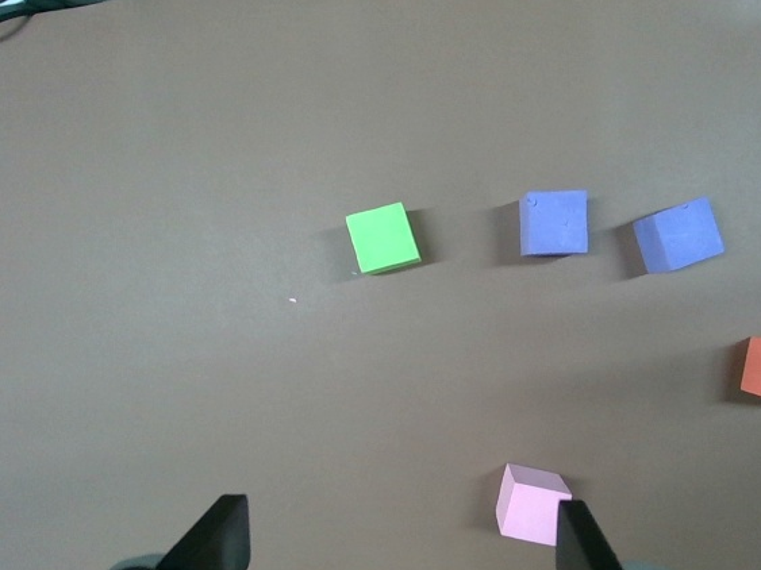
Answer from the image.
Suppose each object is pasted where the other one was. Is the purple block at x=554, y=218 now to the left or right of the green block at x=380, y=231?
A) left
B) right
A)

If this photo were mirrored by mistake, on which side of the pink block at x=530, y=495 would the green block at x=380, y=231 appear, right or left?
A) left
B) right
B)

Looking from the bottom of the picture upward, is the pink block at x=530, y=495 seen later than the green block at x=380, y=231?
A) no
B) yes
A)

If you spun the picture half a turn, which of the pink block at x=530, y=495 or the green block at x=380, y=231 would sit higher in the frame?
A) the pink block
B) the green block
A)

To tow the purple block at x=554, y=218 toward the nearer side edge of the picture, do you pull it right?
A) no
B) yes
B)

